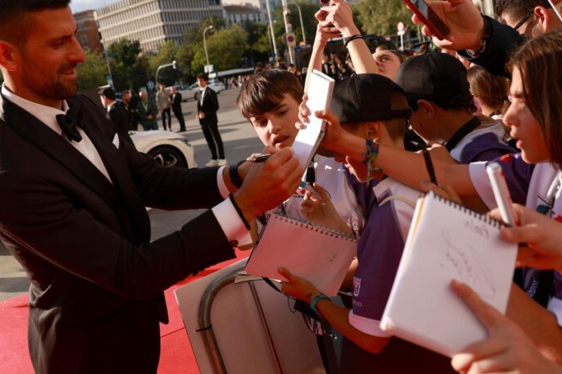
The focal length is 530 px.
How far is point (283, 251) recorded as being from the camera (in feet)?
5.93

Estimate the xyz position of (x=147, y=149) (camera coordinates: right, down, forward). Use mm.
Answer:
(-2170, -622, 8721)

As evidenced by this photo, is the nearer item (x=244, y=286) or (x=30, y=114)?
(x=30, y=114)

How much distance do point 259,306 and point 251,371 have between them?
27cm

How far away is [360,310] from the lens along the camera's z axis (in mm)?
1518

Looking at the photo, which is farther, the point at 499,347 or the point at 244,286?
the point at 244,286

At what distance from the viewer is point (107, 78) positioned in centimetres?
6450

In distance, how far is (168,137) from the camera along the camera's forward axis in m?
8.93

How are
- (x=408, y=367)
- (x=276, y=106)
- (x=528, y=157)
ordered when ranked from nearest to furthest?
(x=528, y=157), (x=408, y=367), (x=276, y=106)

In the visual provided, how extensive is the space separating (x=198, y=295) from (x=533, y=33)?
244 cm

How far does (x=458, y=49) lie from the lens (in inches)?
96.7

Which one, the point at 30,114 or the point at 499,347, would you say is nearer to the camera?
the point at 499,347

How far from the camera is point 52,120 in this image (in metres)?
1.82

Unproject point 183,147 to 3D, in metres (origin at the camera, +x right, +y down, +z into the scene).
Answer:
(-1.66, -0.68, 9.13)

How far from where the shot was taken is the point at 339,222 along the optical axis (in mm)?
2172

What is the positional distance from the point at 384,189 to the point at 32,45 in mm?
1259

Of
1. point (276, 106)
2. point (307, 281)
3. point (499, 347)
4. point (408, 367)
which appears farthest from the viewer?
point (276, 106)

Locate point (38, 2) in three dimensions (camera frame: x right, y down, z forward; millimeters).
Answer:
(-790, -604, 1749)

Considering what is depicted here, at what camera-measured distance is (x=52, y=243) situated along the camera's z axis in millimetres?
1596

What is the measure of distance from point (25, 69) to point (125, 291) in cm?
82

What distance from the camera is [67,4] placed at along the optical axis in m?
1.87

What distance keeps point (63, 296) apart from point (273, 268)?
695 mm

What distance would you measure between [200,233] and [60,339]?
23.4 inches
